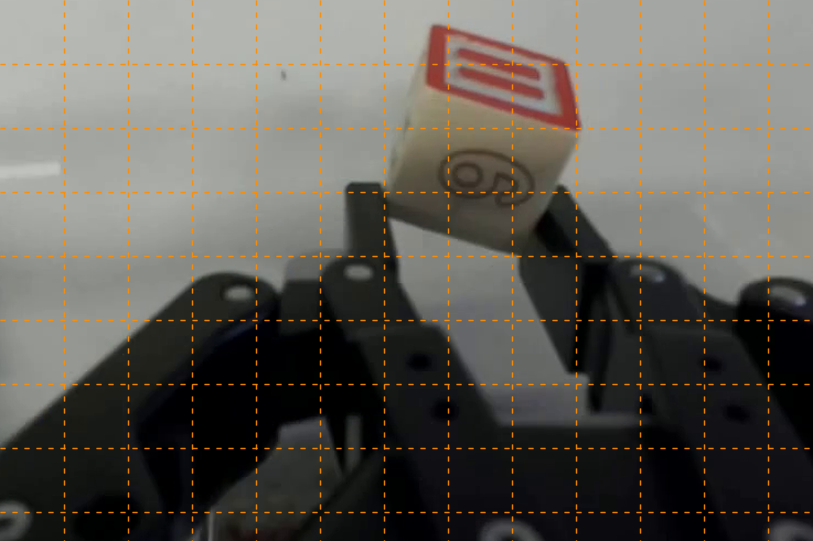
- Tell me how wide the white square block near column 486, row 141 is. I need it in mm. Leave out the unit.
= 30
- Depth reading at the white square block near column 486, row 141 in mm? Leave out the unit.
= 145
